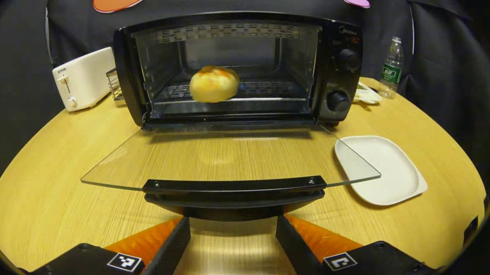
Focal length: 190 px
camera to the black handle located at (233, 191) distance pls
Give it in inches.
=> 4.3
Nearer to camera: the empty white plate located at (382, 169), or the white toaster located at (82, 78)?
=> empty white plate
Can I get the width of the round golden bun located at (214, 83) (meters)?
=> 0.063
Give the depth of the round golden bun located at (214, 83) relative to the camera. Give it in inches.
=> 8.7
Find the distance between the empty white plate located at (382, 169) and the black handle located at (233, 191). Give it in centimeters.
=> 21.3
